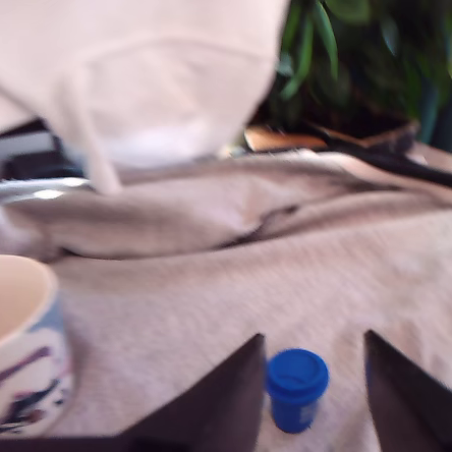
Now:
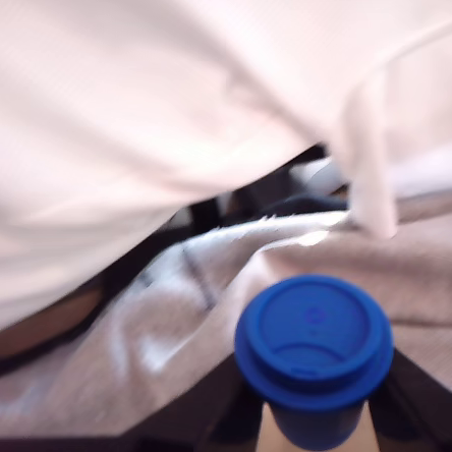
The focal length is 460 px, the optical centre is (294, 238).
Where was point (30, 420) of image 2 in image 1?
out of view
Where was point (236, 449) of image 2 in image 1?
on the gripper
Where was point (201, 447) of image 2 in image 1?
on the gripper
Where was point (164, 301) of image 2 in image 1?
out of view
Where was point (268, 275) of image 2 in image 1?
[2, 223]
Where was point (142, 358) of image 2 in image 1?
out of view
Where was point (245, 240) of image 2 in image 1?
out of view
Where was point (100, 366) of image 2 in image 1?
out of view
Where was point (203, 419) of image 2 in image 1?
on the gripper
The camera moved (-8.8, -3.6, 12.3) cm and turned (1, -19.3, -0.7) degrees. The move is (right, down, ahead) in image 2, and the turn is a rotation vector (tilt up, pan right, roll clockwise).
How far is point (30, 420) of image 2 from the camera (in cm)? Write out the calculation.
In image 1: out of view, so can't triangulate
Estimated depth ≈ 27.6 cm
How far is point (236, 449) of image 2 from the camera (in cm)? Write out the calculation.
In image 1: it moves with the camera, so can't triangulate
Estimated depth ≈ 10.1 cm
